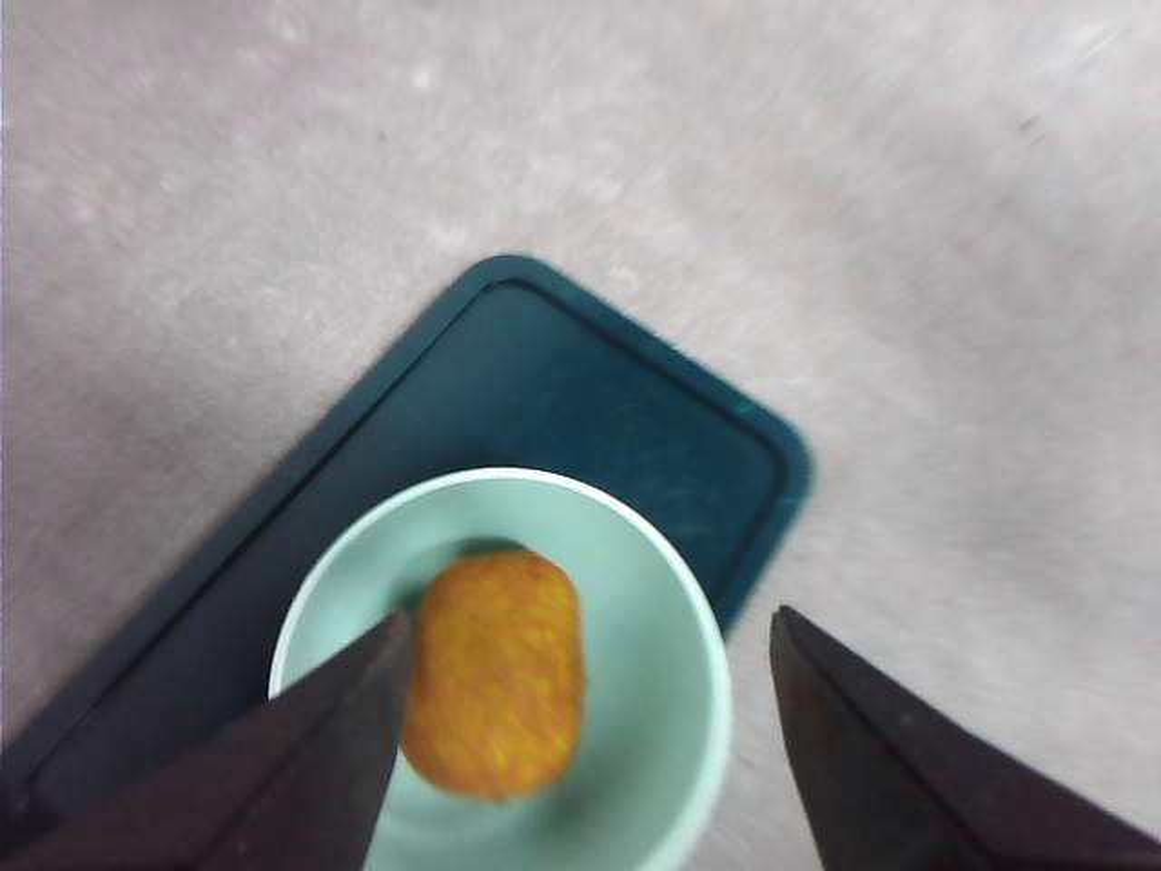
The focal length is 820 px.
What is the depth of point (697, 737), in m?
0.230
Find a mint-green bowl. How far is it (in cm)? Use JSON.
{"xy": [688, 601], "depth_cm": 24.2}
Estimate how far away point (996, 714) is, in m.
0.298
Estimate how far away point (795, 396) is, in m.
0.341
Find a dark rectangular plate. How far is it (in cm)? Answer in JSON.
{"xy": [546, 381], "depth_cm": 32.4}
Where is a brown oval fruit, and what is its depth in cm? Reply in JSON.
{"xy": [494, 674], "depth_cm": 23.1}
